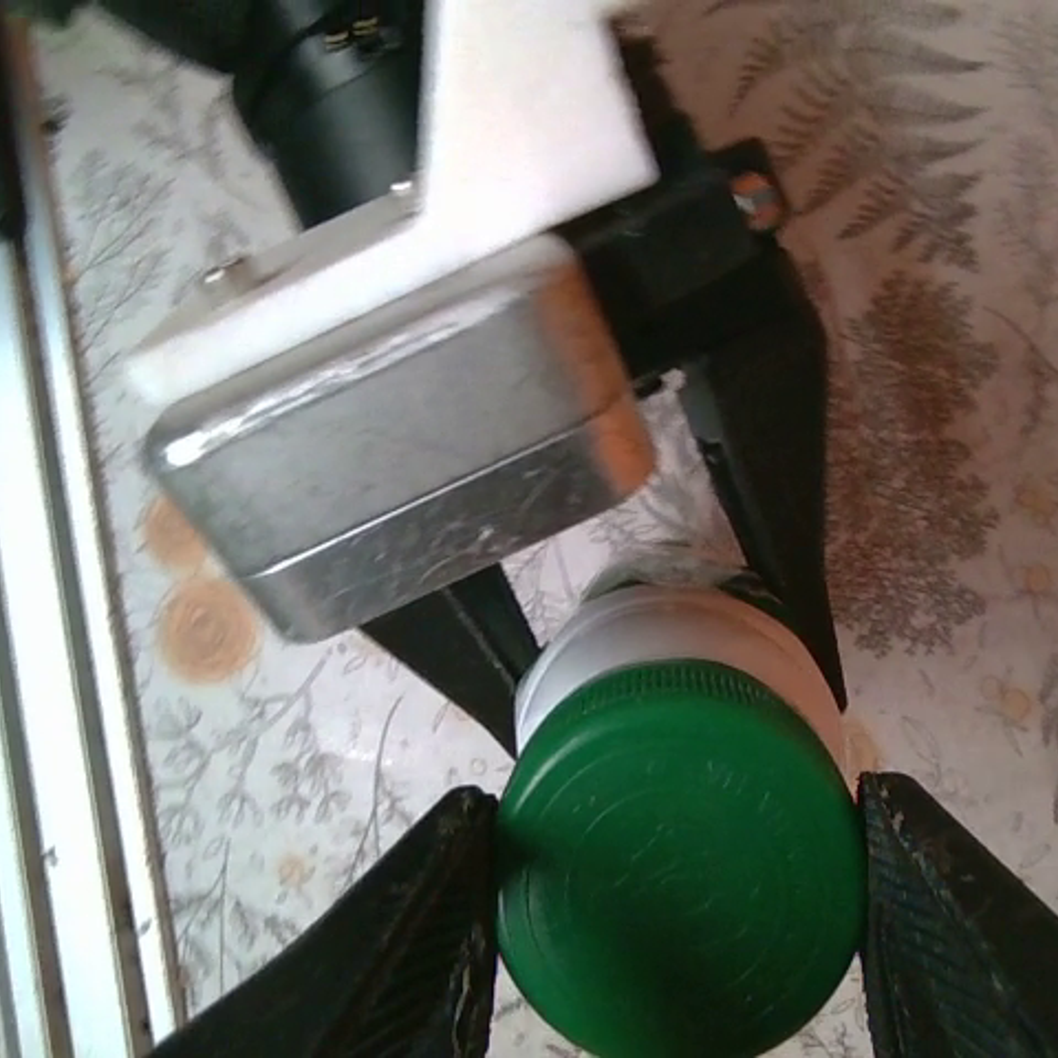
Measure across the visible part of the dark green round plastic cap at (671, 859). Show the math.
Actual size ≈ 3.8 cm
Endpoints: (501, 859), (862, 859)
Size in the image = 862 − 501 = 361 px
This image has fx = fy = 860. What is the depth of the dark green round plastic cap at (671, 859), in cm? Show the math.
Depth = focal length × actual size / size in the image = 860 × 3.8 / 361 = 9.1 cm
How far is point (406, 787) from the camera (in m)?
0.319
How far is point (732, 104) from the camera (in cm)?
33.0
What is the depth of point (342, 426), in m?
0.072
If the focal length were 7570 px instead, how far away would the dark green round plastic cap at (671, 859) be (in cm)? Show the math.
Depth = focal length × actual size / size in the image = 7570 × 3.8 / 361 = 79.7 cm
